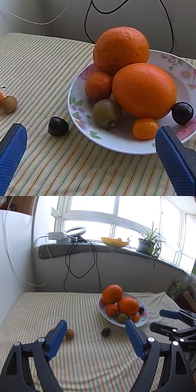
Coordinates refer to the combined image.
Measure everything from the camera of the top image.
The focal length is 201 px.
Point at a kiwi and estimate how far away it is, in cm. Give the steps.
Location: (106, 113)
Edges: (98, 126), (113, 100)
Apparent size = √((113 - 98)² + (126 - 100)²) = 30 px
Real size ≈ 3.3 cm
Depth = focal length × real size / apparent size = 201 × 3.3 / 30 = 22.1 cm
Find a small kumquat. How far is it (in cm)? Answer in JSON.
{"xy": [145, 128], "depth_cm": 19.4}
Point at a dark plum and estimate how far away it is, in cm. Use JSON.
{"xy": [182, 113], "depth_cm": 19.2}
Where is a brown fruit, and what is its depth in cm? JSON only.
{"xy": [9, 104], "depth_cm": 28.3}
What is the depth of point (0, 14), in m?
0.52
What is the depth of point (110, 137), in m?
0.20
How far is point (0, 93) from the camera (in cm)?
30.2
